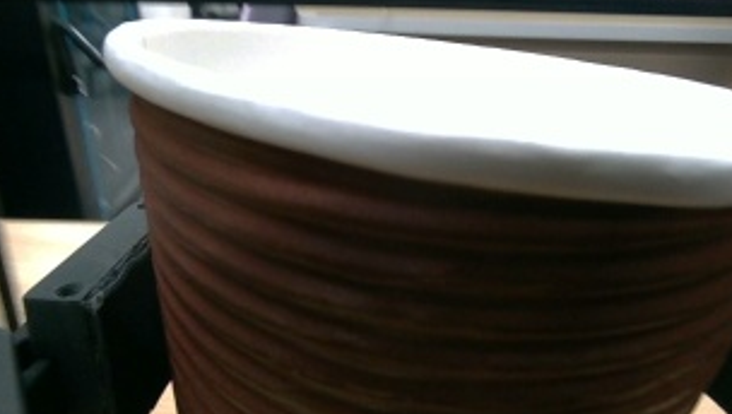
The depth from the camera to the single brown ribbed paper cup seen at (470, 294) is 45 mm.
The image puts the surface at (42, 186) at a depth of 1331 mm.
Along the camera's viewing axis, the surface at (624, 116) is 103 mm out.
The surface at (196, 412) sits 65 mm from the camera.
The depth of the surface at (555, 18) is 1310 mm.
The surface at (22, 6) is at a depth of 1182 mm.
